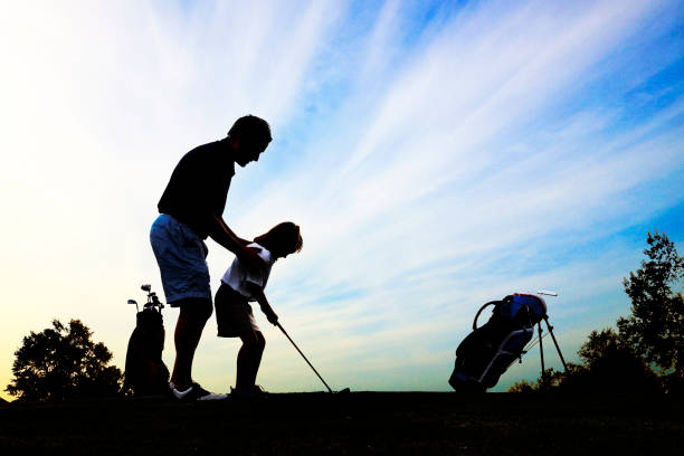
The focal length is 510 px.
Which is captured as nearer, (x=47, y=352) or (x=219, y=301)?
(x=219, y=301)

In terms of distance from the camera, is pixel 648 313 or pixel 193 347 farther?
pixel 648 313

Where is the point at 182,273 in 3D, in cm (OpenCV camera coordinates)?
(-135, 38, 434)

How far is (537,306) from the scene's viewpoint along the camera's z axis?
6.25 meters

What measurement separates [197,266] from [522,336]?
13.1 ft

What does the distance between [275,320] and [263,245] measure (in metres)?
0.79

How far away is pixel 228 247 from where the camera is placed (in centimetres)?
457

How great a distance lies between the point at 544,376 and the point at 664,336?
1206 inches

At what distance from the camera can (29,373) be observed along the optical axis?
29.7 meters

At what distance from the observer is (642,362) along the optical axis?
97.3 feet

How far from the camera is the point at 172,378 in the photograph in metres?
4.50

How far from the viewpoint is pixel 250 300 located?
5133 mm

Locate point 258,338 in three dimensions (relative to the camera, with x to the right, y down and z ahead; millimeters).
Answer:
(-824, 1089, 5070)

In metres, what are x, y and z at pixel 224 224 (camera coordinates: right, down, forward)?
(-1.07, -0.04, 4.66)

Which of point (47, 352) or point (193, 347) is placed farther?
point (47, 352)

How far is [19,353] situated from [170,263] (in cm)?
3089

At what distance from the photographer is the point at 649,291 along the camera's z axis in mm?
32000

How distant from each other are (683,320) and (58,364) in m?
37.1

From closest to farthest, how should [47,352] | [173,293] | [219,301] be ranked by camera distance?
[173,293] → [219,301] → [47,352]

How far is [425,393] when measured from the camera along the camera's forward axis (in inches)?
255

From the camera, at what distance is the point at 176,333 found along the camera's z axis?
4.36 meters

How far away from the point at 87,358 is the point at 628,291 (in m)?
33.4

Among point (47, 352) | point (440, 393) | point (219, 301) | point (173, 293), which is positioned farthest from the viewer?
point (47, 352)
